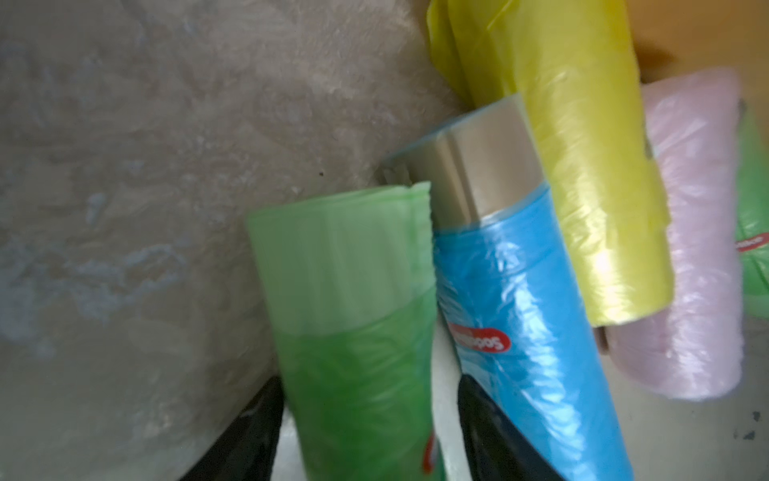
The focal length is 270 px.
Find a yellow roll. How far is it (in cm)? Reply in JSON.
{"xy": [551, 51], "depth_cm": 8.0}
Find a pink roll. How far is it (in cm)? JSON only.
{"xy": [679, 349], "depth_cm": 11.9}
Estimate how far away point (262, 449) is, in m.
0.071
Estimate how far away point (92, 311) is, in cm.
7.4
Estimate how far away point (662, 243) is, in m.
0.092
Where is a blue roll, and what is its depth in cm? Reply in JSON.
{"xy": [508, 293], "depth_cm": 7.6}
